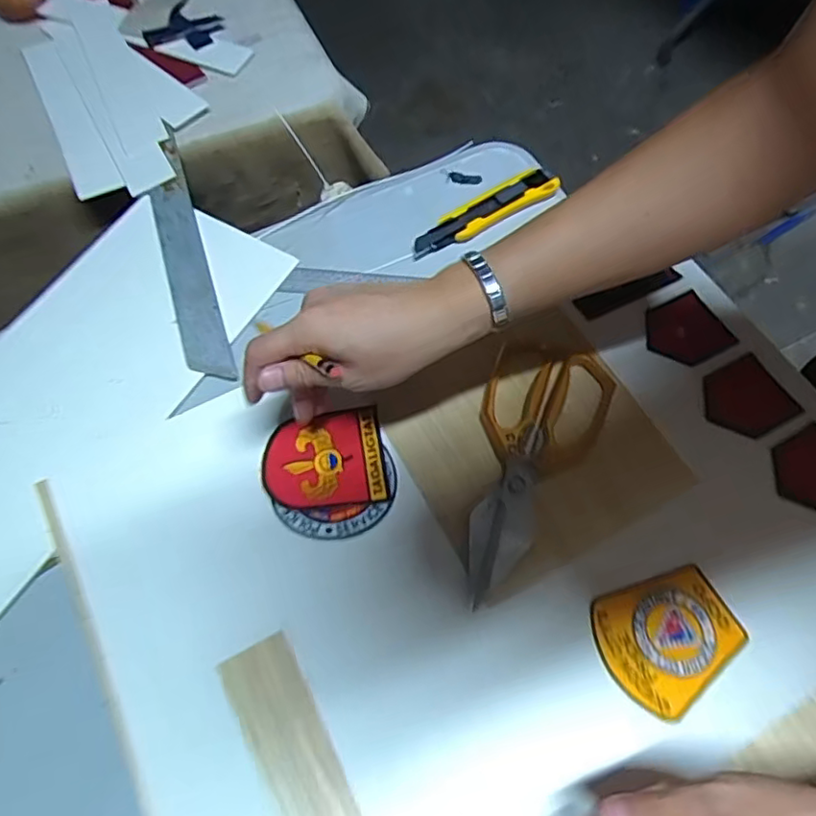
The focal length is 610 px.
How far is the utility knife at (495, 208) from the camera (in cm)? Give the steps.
Edges: (413, 253), (557, 176)
Real size parallel to the image plane ~ 16.0 cm
Apparent size = sqrt((557 - 413)**2 + (253 - 176)**2) = 163 px
Depth = focal length * real size / apparent size = 610 * 16.0 / 163 = 59.9 cm
